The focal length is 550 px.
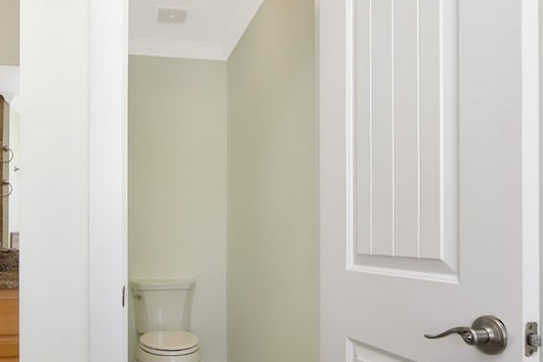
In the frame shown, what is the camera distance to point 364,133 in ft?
4.30

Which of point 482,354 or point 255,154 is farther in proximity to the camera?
point 255,154

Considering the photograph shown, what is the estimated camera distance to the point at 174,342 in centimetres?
312

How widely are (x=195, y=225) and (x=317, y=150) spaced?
2.51 meters

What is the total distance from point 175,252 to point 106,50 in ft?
8.45

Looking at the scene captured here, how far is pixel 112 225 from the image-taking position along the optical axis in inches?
57.3

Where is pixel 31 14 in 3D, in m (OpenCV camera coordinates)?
(-0.64, -0.44, 1.46)

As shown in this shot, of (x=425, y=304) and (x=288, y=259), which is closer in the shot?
(x=425, y=304)

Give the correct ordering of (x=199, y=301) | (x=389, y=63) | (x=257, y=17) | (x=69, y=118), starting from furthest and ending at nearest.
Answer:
(x=199, y=301) → (x=257, y=17) → (x=69, y=118) → (x=389, y=63)

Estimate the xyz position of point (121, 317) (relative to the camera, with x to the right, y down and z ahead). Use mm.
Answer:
(-403, 366, 1452)

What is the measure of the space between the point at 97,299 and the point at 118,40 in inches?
27.3

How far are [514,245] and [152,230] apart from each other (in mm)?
3188

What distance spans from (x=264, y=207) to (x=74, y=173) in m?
1.64

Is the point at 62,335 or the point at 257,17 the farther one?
the point at 257,17

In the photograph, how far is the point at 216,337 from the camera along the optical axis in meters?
3.93

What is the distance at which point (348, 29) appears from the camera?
4.54 feet

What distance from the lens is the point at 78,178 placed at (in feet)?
4.77

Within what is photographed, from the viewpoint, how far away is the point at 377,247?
49.7 inches

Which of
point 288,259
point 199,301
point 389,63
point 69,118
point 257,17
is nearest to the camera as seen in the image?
point 389,63

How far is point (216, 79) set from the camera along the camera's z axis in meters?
4.02

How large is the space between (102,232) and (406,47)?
890mm

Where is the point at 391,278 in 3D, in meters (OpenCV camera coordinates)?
(0.27, 0.22, 1.22)

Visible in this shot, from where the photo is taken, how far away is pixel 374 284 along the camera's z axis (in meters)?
1.28
